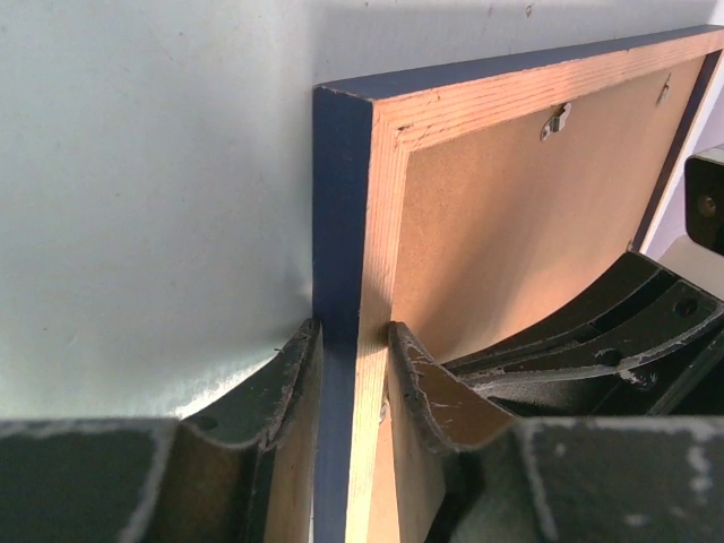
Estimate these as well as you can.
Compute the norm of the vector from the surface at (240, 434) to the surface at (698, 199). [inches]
They're about 8 in apart.
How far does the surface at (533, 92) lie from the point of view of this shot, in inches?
I'd say 6 in.
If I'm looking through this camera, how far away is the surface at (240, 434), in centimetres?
That's 7 cm.
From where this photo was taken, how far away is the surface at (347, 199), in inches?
Around 5 in.
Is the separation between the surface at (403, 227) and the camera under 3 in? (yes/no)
No
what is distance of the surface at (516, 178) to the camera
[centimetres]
20 cm.
